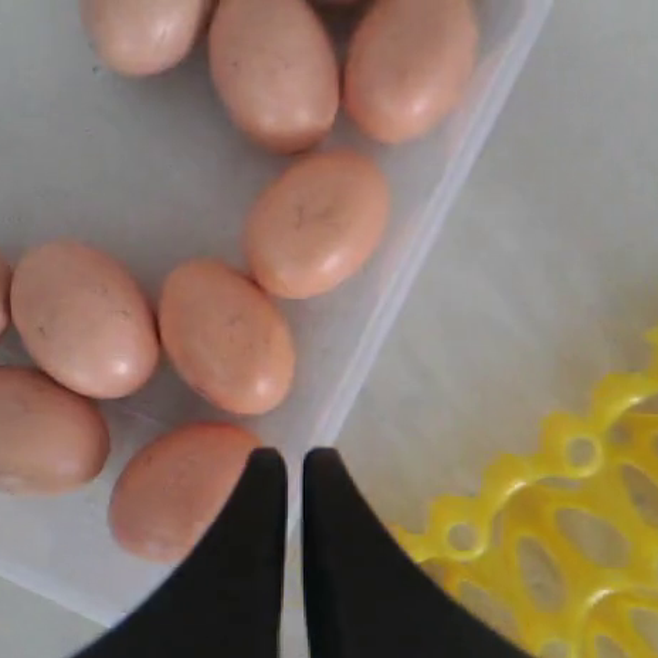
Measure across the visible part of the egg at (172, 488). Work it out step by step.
Physical size ≈ 5.0 cm
Endpoints: (130, 552), (216, 424)
Apparent size = √((216 - 130)² + (552 - 424)²) = 154 px
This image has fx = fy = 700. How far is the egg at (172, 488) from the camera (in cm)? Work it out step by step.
Distance = focal length × physical size / apparent size = 700 × 5.0 / 154 = 22.7 cm
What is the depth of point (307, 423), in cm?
27.5
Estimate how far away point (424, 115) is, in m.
0.234
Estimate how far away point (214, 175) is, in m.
0.271
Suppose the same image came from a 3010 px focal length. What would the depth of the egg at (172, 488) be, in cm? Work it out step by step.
Distance = focal length × physical size / apparent size = 3010 × 5.0 / 154 = 97.7 cm
